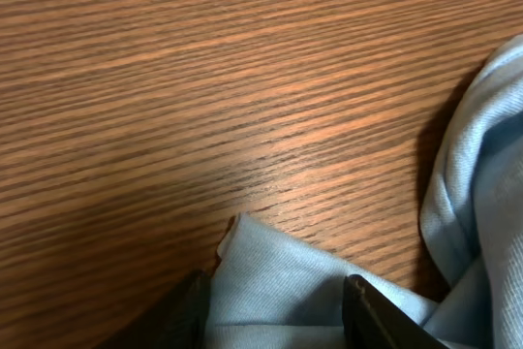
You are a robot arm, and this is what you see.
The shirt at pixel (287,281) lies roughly 0.5 cm from the fingertips.
